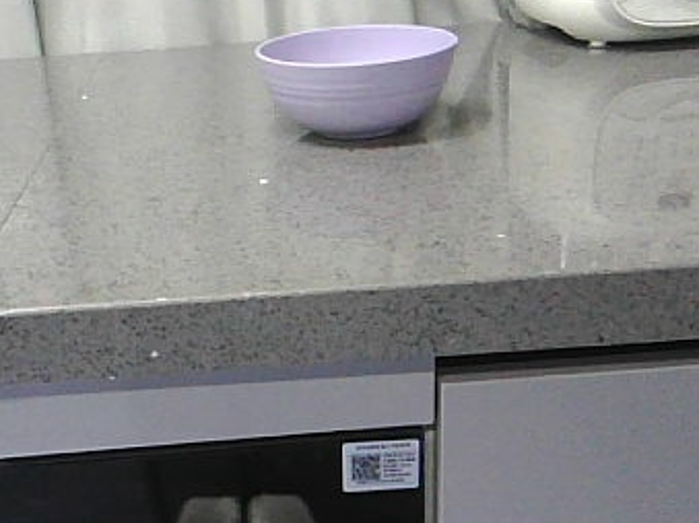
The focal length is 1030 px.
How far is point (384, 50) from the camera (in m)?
0.748
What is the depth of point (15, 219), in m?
0.598
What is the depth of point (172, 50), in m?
1.050
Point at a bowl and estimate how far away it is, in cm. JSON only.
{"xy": [359, 81], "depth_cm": 64.1}
